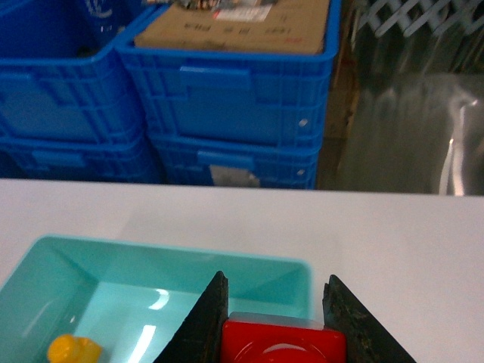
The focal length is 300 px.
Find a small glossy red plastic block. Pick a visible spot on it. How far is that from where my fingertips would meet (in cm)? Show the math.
Where the fingertips would meet: pixel (271, 257), depth ≈ 10.1 cm
Small glossy red plastic block: pixel (254, 338), depth ≈ 7.3 cm
Ahead = object depth - fingertip depth = 7.3 - 10.1 = -2.8 cm
Right of the fingertips ≈ -0.7 cm
Down from the fingertips ≈ 1.3 cm
Total distance = √(ahead² + right² + down²) = √((-2.8)² + (-0.7)² + 1.3²) = 3.2 cm
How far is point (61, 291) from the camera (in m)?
0.370
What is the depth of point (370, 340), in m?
0.069
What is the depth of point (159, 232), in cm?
46.9
